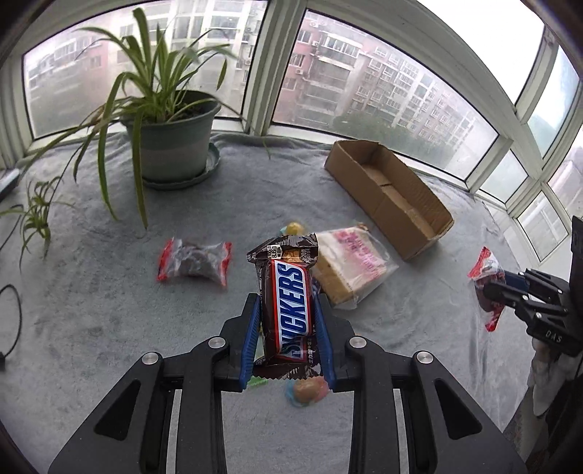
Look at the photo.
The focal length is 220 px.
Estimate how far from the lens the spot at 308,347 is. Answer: about 9.8 centimetres
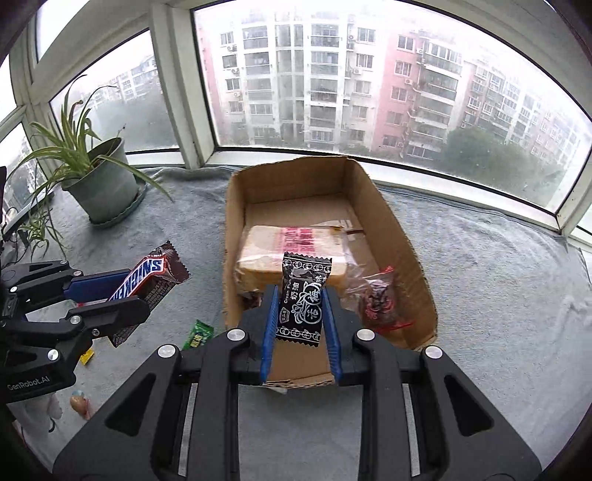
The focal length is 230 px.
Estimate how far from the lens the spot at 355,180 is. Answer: about 30.2 centimetres
